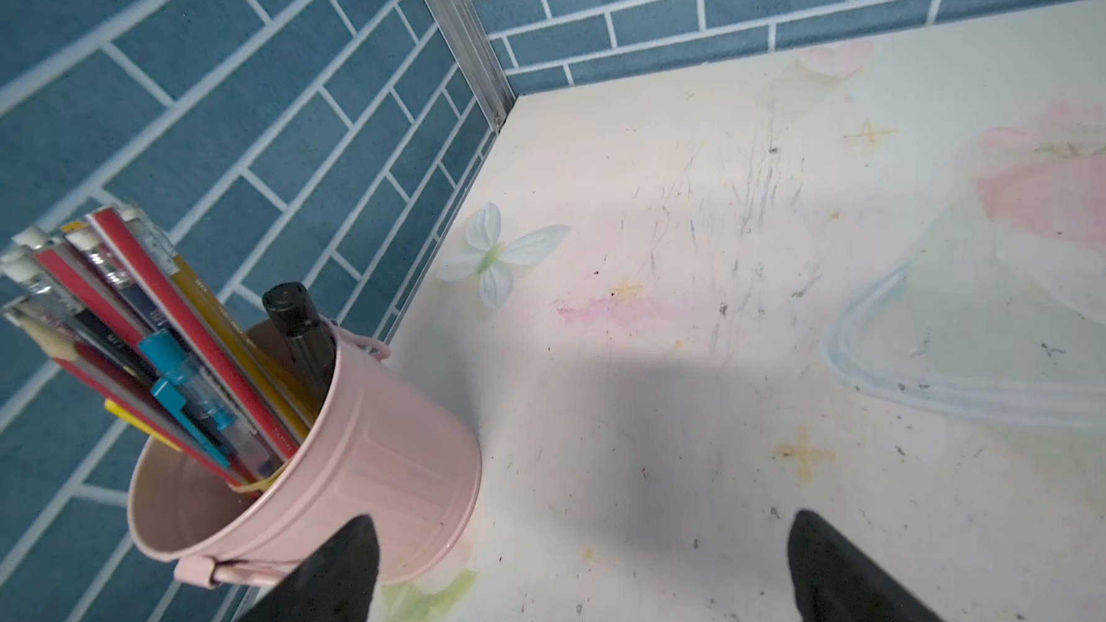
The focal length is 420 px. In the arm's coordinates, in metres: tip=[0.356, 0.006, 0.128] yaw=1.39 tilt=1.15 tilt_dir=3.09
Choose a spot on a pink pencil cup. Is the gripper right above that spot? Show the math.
Pink pencil cup: at (386, 458)
Spot straight below the gripper: (667, 562)
Offset right in the image ≈ -0.110 m
Offset up in the image ≈ 0.034 m
Image right, in the arm's axes = (cos(yaw), sin(yaw)) = (cos(1.39), sin(1.39)) = (0.180, 0.984)
Image up, in the arm's axes = (-sin(yaw), cos(yaw)) = (-0.984, 0.180)
Move = offset right · image right + offset up · image up = -0.110 · (0.180, 0.984) + 0.034 · (-0.984, 0.180) = (-0.053, -0.102) m
Goal = tip + move = (0.356, 0.006) + (-0.053, -0.102) = (0.303, -0.096) m
Length of the move = √((-0.053)² + (-0.102)²) = 0.115 m
Lined up (within 0.02 m)? 0.115 ≥ 0.02, so no
